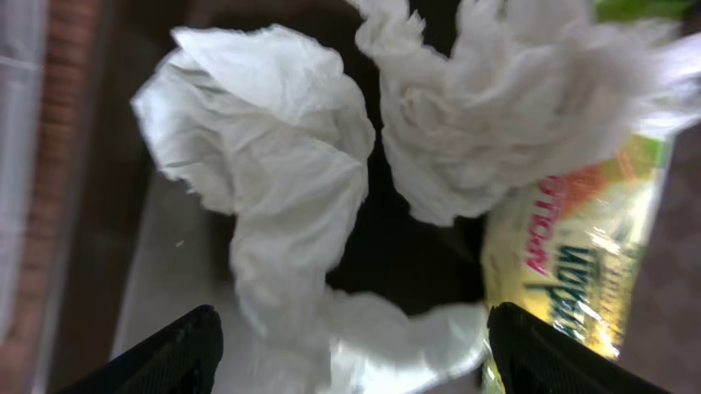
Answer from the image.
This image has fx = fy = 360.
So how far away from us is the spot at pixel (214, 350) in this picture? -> 0.094 meters
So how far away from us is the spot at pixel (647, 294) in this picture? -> 0.132 meters
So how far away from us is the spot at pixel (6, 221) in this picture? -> 0.105 meters
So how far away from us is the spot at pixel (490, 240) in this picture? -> 0.115 meters
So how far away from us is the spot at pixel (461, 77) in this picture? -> 0.090 meters
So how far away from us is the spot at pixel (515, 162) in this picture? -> 0.093 meters
